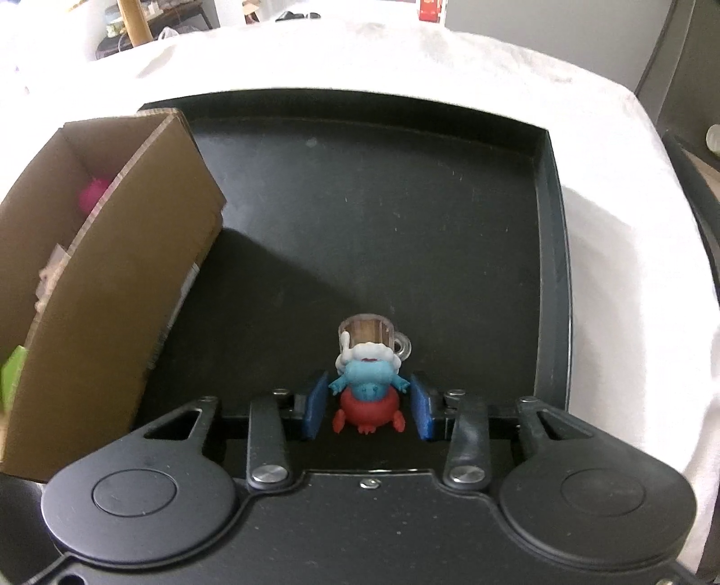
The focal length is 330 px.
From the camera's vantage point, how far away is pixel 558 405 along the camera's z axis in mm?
145

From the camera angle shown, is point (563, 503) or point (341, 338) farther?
point (341, 338)

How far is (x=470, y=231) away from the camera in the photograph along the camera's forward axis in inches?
8.72

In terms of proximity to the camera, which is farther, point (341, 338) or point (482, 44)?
point (482, 44)

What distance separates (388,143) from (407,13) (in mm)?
2252

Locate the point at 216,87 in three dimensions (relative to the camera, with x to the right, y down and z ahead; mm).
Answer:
(-205, -281, 349)

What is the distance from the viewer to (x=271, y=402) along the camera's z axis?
0.288 ft

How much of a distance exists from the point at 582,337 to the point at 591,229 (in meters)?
0.103

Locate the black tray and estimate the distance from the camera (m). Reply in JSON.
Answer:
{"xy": [405, 216], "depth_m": 0.226}

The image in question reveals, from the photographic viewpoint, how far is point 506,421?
8.5 centimetres

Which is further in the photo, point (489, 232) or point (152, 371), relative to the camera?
point (489, 232)

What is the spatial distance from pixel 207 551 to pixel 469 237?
0.724ft

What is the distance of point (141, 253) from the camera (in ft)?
0.461

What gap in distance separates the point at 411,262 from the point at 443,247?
2.5 centimetres

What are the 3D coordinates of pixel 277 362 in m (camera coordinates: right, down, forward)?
(-0.052, 0.037, 0.182)

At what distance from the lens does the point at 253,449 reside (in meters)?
0.064

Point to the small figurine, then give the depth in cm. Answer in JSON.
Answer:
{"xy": [369, 389], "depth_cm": 12.9}

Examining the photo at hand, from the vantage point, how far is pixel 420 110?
0.815 ft

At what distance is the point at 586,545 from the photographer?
32 mm
